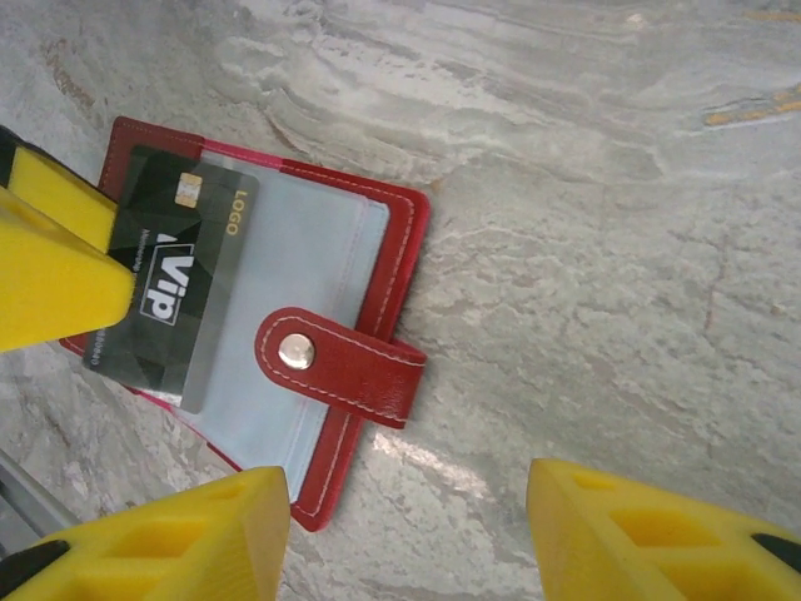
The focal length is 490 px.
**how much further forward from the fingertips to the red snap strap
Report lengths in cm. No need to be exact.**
4

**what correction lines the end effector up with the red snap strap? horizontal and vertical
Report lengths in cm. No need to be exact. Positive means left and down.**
[+2, +0]

